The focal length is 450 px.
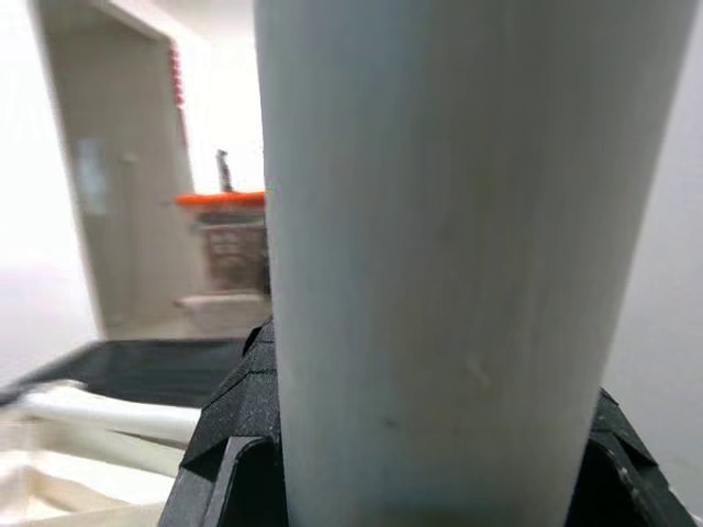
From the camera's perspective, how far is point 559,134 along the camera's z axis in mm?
45

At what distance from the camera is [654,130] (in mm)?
47

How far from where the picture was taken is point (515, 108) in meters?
0.044

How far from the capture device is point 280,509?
0.210ft

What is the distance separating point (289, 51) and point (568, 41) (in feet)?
0.091

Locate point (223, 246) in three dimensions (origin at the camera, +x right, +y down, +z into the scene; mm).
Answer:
(-324, -41, 1139)

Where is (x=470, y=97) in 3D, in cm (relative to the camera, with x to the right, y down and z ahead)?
(1.2, -1.6, 4.4)

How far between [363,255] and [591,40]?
0.031 metres

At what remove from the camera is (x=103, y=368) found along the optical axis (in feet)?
2.586

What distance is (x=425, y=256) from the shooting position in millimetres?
49

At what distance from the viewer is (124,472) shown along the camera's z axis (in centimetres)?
41.5

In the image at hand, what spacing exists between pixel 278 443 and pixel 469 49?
0.176 ft

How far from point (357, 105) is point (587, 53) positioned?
0.075 feet

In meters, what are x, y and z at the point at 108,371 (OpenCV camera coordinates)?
(-0.423, 0.191, 0.777)

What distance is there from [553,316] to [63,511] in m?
0.500

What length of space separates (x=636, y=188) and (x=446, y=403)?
33mm

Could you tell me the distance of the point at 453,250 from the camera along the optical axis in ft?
0.160

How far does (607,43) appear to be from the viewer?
43mm
